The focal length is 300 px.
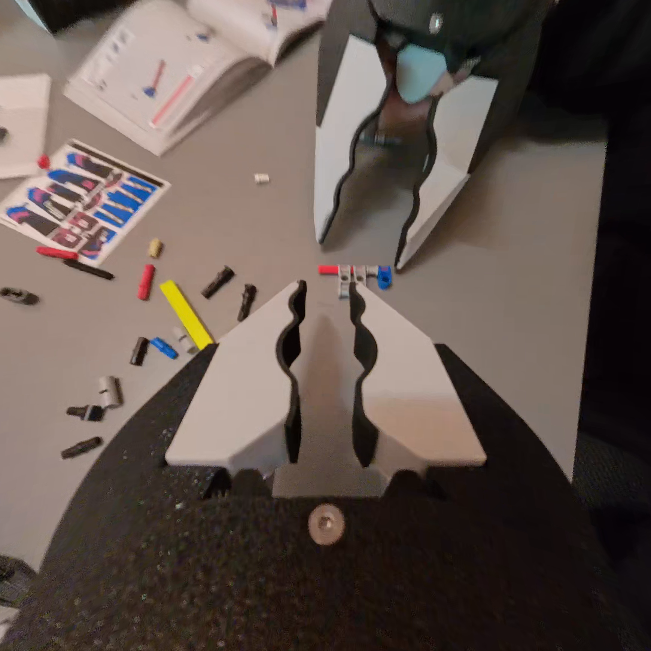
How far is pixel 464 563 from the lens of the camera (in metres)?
0.05

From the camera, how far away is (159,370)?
17.6 centimetres

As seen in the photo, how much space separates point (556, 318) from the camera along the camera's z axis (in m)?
0.20

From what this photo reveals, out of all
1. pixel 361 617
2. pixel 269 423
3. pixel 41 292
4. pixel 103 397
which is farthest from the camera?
pixel 41 292

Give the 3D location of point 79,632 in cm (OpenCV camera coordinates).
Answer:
(-3.2, 4.0, 4.1)

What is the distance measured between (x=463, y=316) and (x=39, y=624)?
20.8 centimetres

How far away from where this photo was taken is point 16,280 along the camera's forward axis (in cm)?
18.8

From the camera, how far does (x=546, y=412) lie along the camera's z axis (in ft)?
0.59

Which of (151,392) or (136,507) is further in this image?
(151,392)

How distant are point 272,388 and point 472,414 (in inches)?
2.00

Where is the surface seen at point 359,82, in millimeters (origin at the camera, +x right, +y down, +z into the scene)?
(17, -122, 147)

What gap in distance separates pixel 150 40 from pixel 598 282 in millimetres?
393

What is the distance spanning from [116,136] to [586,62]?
0.35 metres

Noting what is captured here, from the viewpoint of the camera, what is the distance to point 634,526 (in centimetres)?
19.5

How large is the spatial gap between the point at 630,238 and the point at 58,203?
395mm

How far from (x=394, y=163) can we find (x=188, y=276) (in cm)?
17.9

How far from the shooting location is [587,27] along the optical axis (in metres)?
0.20

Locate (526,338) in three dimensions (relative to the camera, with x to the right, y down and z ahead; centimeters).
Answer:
(13.1, 0.8, 19.5)

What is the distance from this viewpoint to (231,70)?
23.5cm

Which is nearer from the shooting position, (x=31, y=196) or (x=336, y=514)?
(x=336, y=514)

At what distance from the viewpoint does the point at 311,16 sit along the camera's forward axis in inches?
10.85

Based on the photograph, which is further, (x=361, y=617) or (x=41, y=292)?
(x=41, y=292)

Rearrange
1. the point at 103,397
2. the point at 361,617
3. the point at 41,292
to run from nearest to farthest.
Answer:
the point at 361,617 → the point at 103,397 → the point at 41,292
